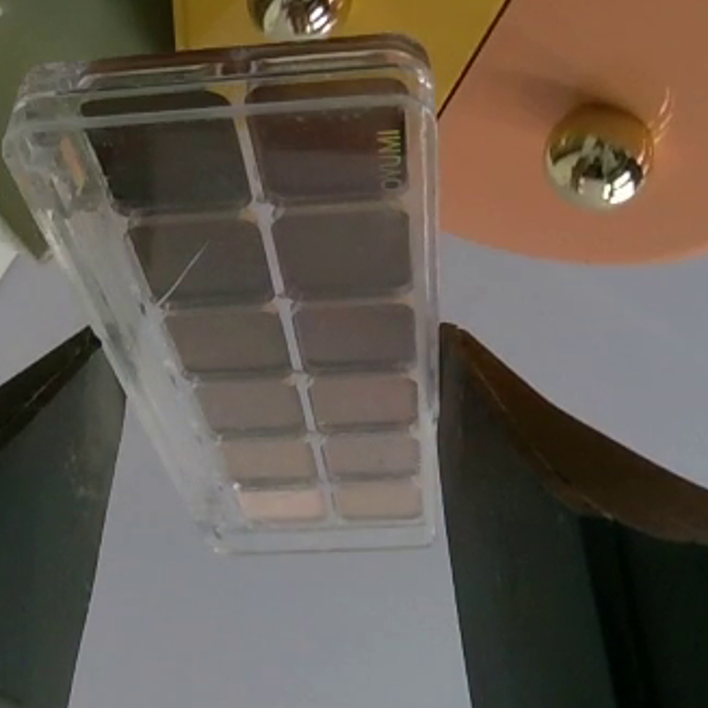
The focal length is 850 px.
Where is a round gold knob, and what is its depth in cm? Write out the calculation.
Pixel: (600, 152)
Edge pixels: (550, 141), (647, 173)
Apparent span = sqrt((647 - 550)^2 + (173 - 141)^2) = 102 px
Physical span: about 2.1 cm
Distance from the camera = focal length * physical span / apparent span = 850 * 2.1 / 102 = 17.5 cm
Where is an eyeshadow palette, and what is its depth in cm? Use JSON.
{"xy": [230, 200], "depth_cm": 11.2}
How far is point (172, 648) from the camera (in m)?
0.507
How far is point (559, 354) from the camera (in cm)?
51.2
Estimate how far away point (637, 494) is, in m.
0.075
